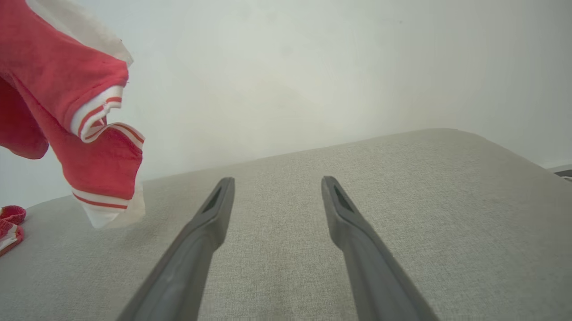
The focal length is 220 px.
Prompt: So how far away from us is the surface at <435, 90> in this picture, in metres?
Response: 0.513

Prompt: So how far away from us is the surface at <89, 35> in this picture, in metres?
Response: 0.164

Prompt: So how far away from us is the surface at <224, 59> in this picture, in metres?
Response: 0.487

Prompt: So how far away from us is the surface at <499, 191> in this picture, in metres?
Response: 0.239

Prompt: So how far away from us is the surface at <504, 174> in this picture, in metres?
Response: 0.265

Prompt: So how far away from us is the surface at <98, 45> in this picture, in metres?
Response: 0.167

